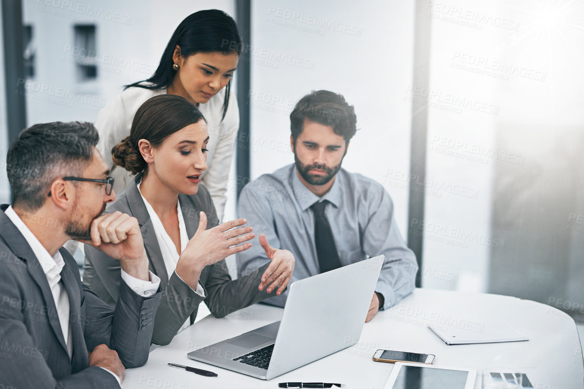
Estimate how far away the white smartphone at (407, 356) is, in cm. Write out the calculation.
Edges: (373, 354), (433, 360)
Real span parallel to the image plane ≈ 17.4 cm
Span in the image = √((433 − 373)² + (360 − 354)²) = 60 px
Focal length ≈ 570 px
Distance = focal length × real span ÷ span in the image = 570 × 17.4 ÷ 60 = 165.3 cm
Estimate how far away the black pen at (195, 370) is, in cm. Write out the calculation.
Edges: (167, 363), (217, 375)
Real span parallel to the image plane ≈ 13.8 cm
Span in the image = √((217 − 167)² + (375 − 363)²) = 51 px
Distance = focal length × real span ÷ span in the image = 570 × 13.8 ÷ 51 = 154.2 cm
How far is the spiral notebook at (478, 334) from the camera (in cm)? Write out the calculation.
Edges: (428, 325), (527, 339)
Real span parallel to the image plane ≈ 32.7 cm
Span in the image = √((527 − 428)² + (339 − 325)²) = 100 px
Distance = focal length × real span ÷ span in the image = 570 × 32.7 ÷ 100 = 186.4 cm
